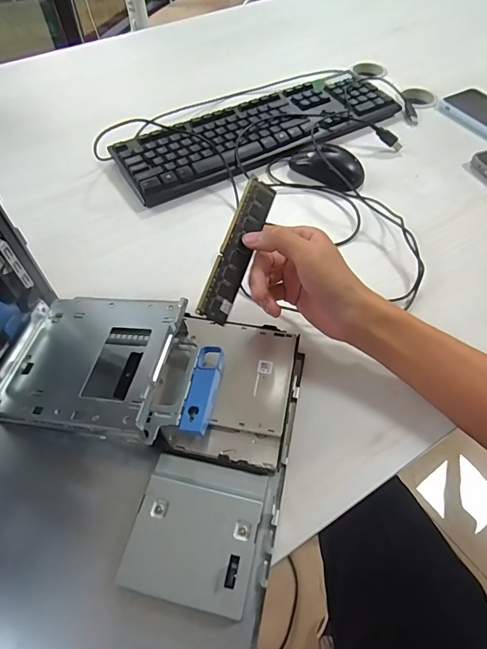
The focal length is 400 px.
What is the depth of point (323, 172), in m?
0.549
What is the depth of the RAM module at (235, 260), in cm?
34.6
